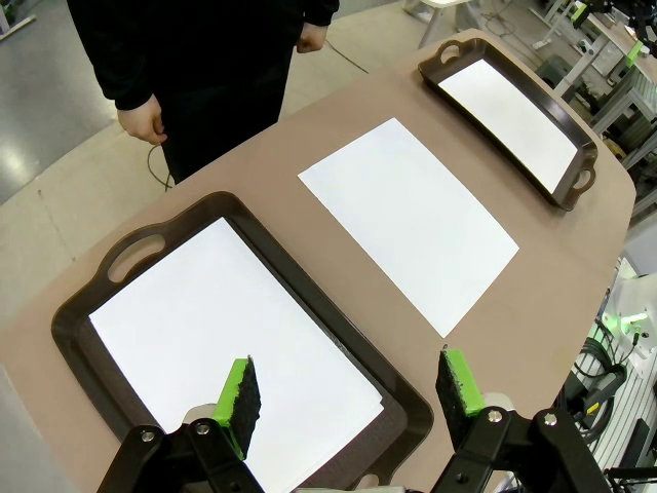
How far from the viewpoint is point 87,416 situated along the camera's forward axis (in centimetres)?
33.4

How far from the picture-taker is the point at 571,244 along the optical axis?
581 millimetres

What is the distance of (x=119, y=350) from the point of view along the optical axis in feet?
1.216

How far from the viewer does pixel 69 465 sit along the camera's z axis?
30.6 centimetres

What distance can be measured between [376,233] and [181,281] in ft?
0.853

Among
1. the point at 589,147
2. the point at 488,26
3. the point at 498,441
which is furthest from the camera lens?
the point at 488,26

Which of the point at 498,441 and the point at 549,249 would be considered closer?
the point at 498,441

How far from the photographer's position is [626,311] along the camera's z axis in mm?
694

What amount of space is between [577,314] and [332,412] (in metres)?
0.445

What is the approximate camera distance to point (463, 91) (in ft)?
2.113

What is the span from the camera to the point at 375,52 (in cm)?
192.5

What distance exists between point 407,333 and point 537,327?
0.739ft

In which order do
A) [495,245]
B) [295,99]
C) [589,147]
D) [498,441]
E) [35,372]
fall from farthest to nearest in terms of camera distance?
[295,99] → [589,147] → [495,245] → [35,372] → [498,441]

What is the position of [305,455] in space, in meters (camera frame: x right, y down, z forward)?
(-0.033, 0.215, 0.378)

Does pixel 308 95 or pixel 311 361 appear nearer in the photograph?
pixel 311 361

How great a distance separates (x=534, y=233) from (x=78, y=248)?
151.1 cm

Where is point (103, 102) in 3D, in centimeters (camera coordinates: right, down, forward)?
(-113.8, -79.7, 145.0)

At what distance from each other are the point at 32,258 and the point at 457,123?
1580 mm

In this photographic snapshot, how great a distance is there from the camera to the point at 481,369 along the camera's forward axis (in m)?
0.461

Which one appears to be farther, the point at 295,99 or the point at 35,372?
the point at 295,99

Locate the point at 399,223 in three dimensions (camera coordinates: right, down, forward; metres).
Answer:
(0.091, -0.057, 0.510)

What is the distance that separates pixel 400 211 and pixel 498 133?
295 millimetres

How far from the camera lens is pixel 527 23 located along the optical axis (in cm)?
272.2
